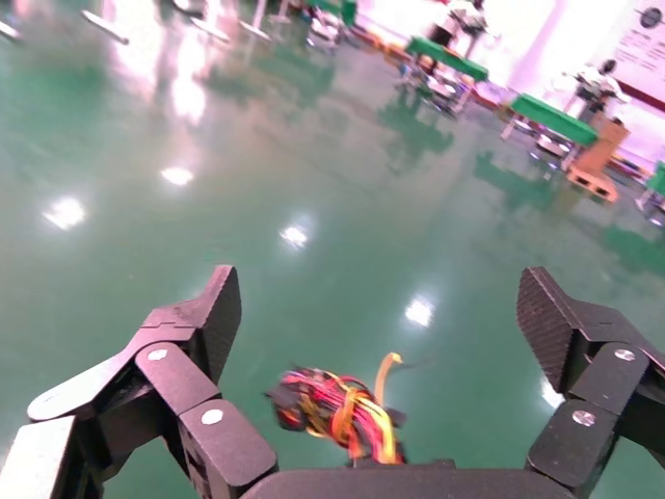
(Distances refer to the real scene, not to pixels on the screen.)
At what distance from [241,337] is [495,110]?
567.2 centimetres

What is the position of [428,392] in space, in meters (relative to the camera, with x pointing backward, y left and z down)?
(-1.748, -0.376, 0.558)

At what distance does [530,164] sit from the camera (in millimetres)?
4985

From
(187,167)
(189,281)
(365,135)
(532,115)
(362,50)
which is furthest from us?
(362,50)

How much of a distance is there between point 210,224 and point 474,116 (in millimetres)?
4563

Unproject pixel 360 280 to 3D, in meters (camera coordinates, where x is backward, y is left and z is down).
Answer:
(-2.172, -0.133, 0.147)

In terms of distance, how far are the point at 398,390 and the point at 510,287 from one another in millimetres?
1233

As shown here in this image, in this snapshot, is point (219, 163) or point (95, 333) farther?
point (219, 163)

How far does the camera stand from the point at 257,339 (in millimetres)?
1687

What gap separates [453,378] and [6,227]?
182.3 cm

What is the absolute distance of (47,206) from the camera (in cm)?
187.7

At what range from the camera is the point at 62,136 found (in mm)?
2314

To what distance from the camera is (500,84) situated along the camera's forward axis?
6.668 m

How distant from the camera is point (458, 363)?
6.336 ft

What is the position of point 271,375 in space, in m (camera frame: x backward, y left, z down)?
(-1.577, 0.210, 0.439)

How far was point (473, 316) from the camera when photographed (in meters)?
2.243

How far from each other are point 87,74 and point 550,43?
19.825 ft

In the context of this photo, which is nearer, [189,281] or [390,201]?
[189,281]

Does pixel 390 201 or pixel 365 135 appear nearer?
pixel 390 201

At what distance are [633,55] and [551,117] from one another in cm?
205.9

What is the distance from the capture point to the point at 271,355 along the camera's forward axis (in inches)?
64.92

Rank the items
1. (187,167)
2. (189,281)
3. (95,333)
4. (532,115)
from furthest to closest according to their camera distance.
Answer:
(532,115)
(187,167)
(189,281)
(95,333)

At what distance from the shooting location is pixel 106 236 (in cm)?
185.0
